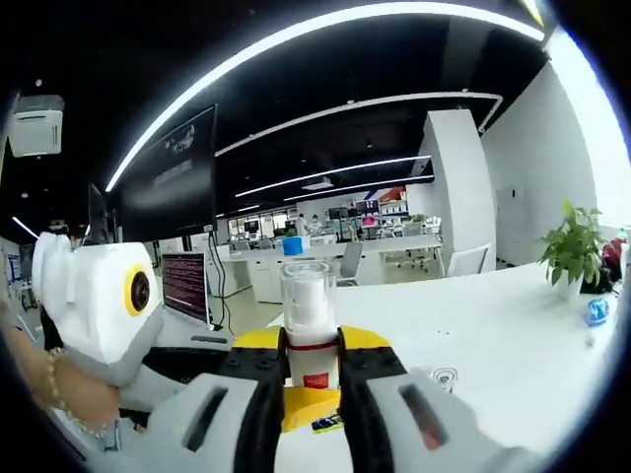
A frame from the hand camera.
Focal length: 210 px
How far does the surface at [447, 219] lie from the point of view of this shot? about 2.38 metres
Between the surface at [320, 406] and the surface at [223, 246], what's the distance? about 3.88 metres
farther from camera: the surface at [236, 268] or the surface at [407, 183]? the surface at [407, 183]
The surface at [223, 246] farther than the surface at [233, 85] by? about 1.87 metres
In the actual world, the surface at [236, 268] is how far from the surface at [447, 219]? about 3.62 metres
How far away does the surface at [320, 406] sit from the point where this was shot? about 0.09 metres
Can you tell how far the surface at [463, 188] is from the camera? about 2.08 metres
